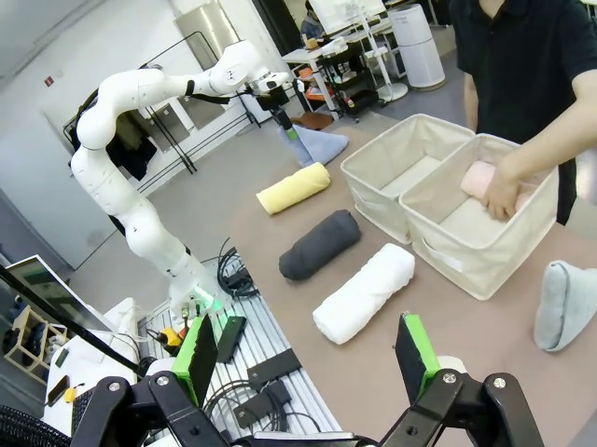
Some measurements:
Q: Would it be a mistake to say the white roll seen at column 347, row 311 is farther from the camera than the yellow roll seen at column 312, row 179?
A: yes
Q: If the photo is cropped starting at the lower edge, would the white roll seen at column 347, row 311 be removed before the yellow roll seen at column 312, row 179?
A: yes
